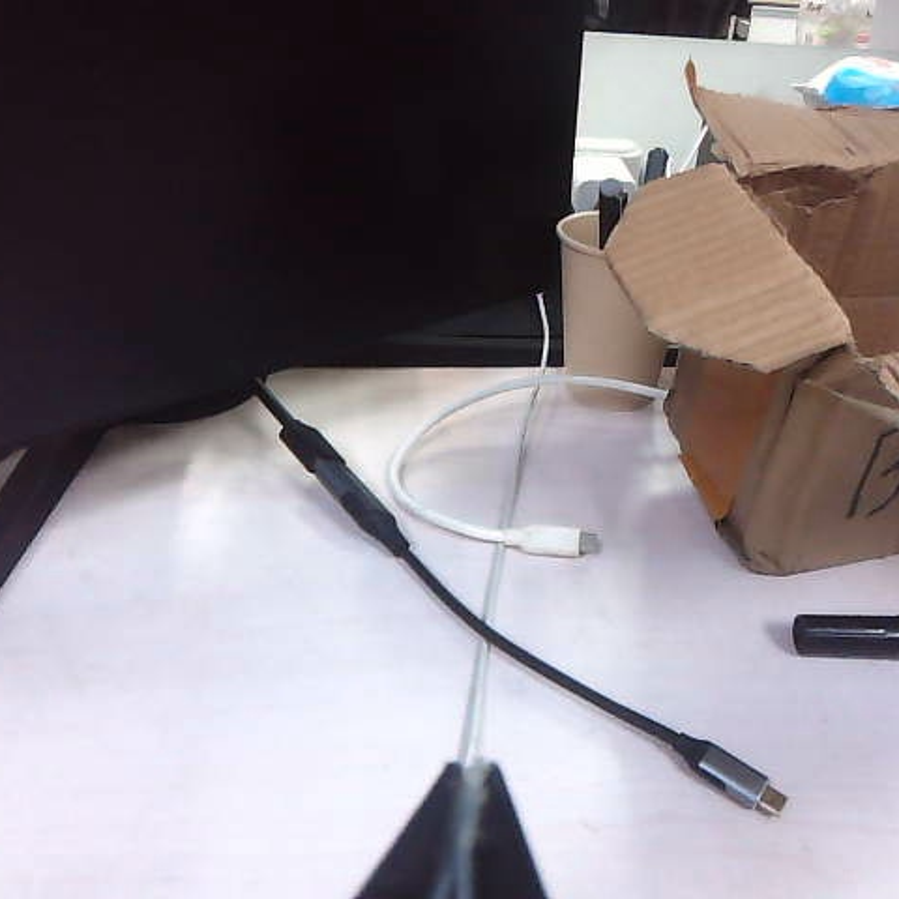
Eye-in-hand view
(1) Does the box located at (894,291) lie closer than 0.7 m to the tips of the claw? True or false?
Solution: true
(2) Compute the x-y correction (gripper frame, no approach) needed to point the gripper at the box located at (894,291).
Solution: right by 0.159 m / down by 0.045 m
